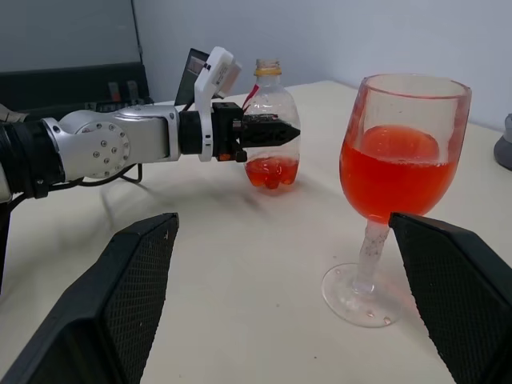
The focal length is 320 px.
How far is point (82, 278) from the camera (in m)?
0.065
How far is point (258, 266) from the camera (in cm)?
29.1
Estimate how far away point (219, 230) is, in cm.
33.4
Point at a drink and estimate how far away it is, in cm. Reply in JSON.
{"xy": [395, 175], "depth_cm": 17.1}
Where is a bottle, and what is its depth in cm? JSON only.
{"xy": [270, 166], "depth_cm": 37.7}
